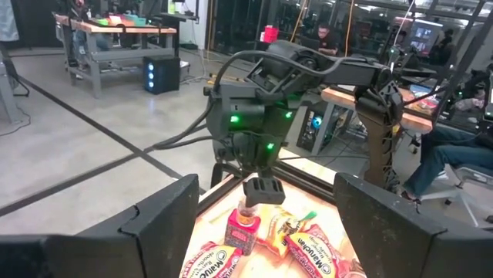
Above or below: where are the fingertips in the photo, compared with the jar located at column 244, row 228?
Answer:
In the photo, the fingertips are above the jar located at column 244, row 228.
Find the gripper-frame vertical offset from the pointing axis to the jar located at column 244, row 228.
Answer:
Move 29.2 cm down.
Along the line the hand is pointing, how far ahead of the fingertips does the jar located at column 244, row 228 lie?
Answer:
32.9 cm or so.
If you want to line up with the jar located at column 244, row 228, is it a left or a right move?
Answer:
The jar located at column 244, row 228? left.
